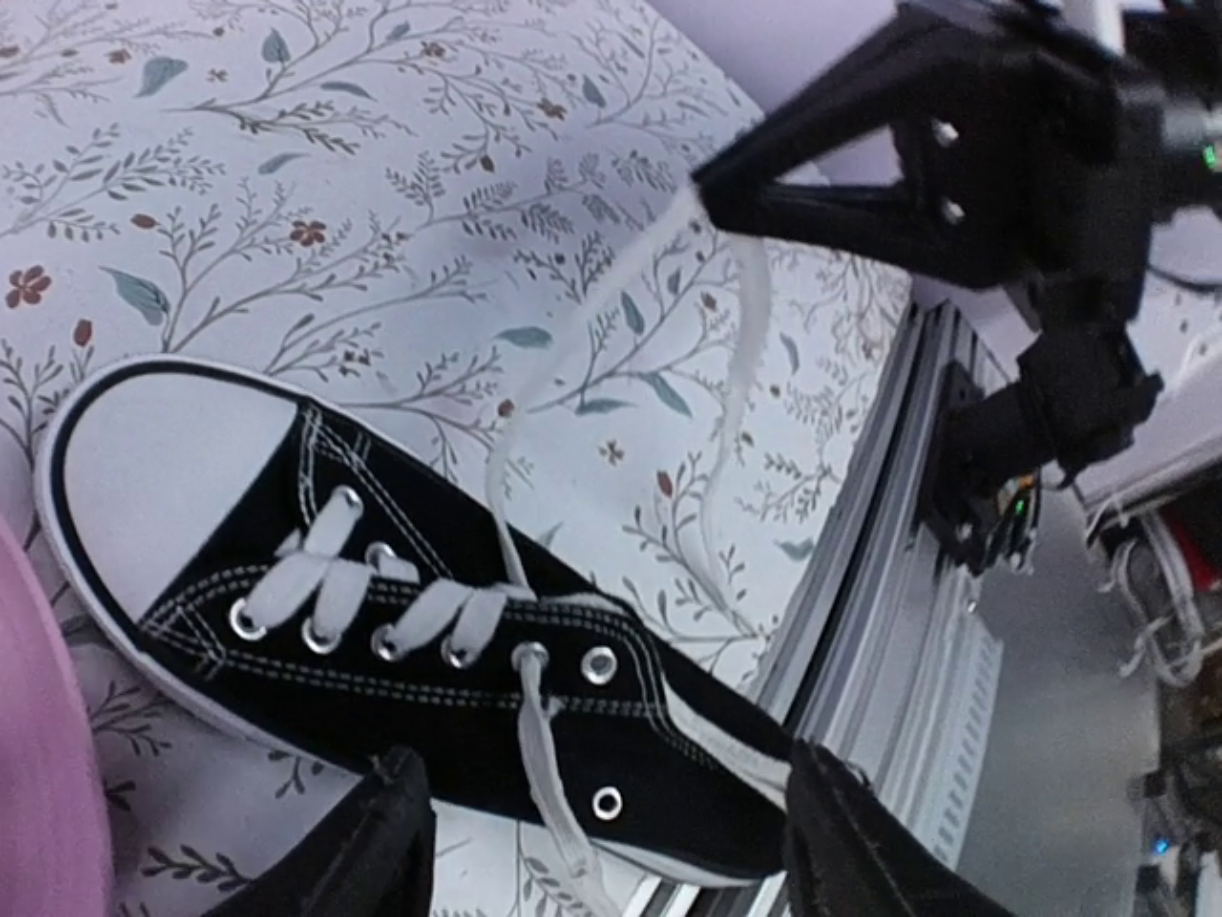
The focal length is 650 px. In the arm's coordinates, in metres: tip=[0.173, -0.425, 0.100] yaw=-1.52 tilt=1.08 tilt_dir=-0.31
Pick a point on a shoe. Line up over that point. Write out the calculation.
Shoe: pixel (302, 583)
Going straight down, the gripper lands at: (462, 779)
Gap right in the picture: about -0.044 m
Gap up in the picture: about 0.038 m
Picture right, in the arm's axes = (cos(yaw), sin(yaw)) = (cos(-1.52), sin(-1.52)) = (0.051, -0.999)
Picture up, in the arm's axes = (-sin(yaw), cos(yaw)) = (0.999, 0.051)
Move = gap right * picture right + gap up * picture up = -0.044 * (0.051, -0.999) + 0.038 * (0.999, 0.051) = (0.036, 0.046) m
Goal = tip + move = (0.173, -0.425) + (0.036, 0.046) = (0.209, -0.379) m
Length of the move = sqrt(0.036^2 + 0.046^2) = 0.058 m
Lined up already (within 0.02 m)? 0.058 >= 0.02, so no
